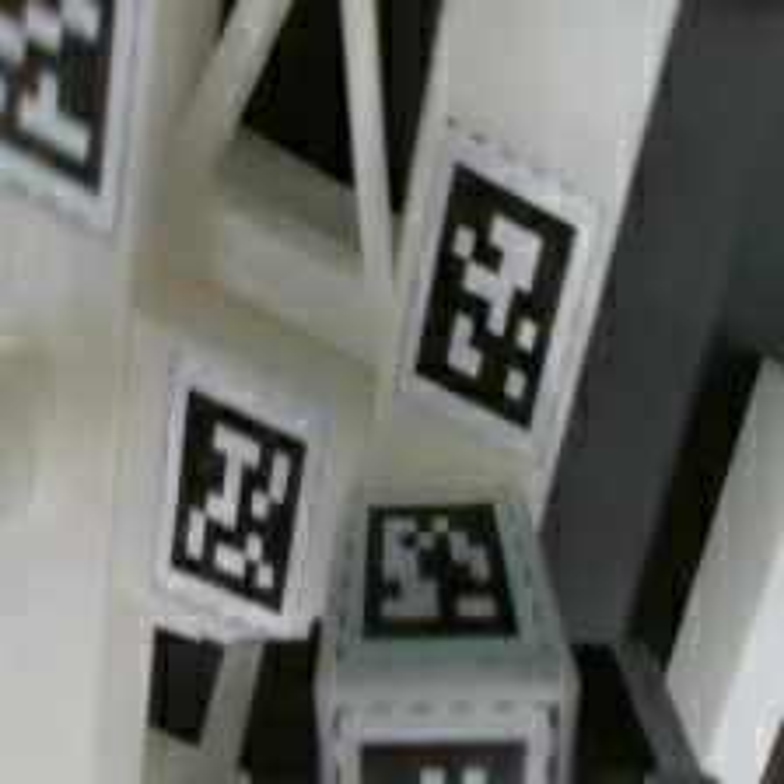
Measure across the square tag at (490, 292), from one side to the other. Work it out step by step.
Real size: about 2.5 cm
Edges: (422, 276), (575, 312)
Size in pixels = sqrt((575 - 422)^2 + (312 - 276)^2) = 157 px
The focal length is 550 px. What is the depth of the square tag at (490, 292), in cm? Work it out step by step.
Distance from the camera = focal length * real size / size in pixels = 550 * 2.5 / 157 = 8.8 cm
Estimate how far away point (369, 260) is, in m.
0.101
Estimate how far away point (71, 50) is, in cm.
8.9
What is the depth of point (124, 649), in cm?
12.5
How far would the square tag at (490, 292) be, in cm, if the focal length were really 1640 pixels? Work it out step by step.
Distance from the camera = focal length * real size / size in pixels = 1640 * 2.5 / 157 = 26.1 cm
